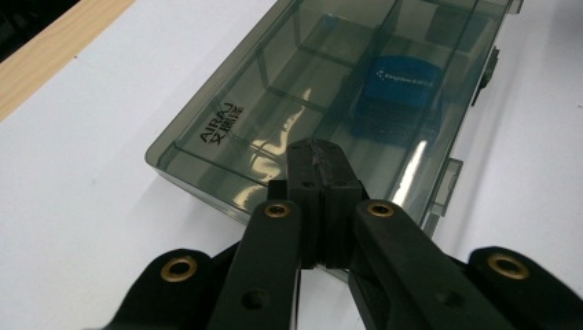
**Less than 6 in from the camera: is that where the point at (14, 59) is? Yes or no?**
No

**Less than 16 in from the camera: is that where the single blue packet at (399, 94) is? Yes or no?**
Yes

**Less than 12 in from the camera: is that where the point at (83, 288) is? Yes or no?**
Yes

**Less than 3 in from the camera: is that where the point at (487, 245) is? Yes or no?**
No

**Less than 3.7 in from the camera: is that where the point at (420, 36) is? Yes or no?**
No

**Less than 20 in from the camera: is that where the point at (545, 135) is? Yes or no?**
Yes

